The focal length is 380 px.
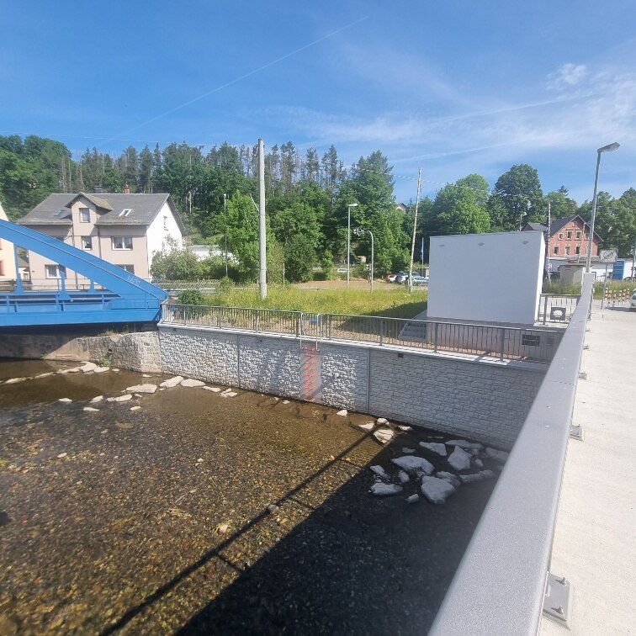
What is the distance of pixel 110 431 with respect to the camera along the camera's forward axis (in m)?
11.3

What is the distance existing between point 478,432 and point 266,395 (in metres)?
7.48

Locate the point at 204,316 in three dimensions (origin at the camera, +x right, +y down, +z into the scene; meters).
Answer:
(-4.87, -0.05, 16.38)

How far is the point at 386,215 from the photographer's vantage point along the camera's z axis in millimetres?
47812

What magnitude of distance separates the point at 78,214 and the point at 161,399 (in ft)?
78.5

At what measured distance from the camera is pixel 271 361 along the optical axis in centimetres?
1430

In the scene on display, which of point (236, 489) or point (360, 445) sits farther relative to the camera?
point (360, 445)

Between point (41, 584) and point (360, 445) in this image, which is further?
point (360, 445)

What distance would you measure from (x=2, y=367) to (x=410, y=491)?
749 inches

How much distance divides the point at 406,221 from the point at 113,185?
5714 centimetres

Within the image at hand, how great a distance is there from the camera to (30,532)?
7109 mm

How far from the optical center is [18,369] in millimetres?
17375

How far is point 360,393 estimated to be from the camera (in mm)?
12742

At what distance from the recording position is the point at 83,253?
1616 centimetres

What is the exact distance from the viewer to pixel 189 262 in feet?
104

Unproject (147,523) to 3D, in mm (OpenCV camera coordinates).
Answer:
(-3268, 3945, 7352)

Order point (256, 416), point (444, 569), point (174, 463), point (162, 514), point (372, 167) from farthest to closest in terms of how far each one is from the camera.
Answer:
point (372, 167) → point (256, 416) → point (174, 463) → point (162, 514) → point (444, 569)

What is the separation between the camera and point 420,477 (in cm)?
891

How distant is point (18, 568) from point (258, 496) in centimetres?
414

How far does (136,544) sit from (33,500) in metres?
3.04

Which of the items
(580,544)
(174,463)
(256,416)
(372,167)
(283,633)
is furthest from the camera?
(372,167)

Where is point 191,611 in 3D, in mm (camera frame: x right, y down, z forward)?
(-1850, 4285, 5602)
